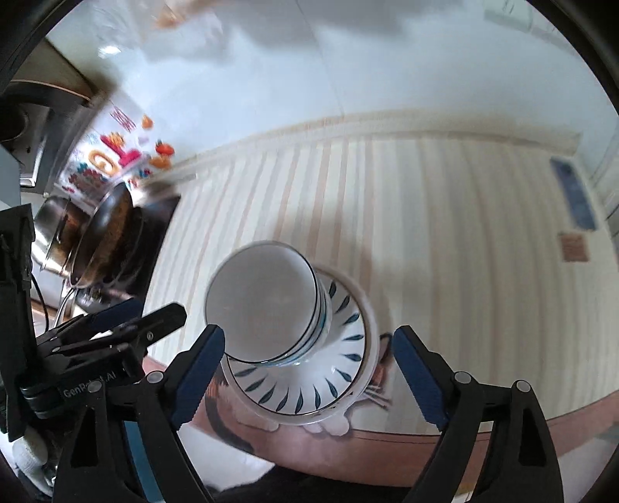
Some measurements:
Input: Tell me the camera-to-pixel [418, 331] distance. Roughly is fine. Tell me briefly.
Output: 0.25 m, roughly.
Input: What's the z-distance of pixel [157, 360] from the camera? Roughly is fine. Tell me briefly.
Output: Roughly 0.36 m.
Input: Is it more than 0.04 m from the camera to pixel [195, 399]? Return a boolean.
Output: True
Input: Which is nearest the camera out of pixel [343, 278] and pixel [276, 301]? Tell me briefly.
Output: I'd say pixel [276, 301].
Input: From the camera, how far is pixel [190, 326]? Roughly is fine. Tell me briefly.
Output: It's about 0.36 m away.
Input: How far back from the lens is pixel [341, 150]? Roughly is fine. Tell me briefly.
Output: Approximately 0.39 m.
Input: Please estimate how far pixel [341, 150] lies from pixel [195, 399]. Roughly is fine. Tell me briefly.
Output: 0.42 m
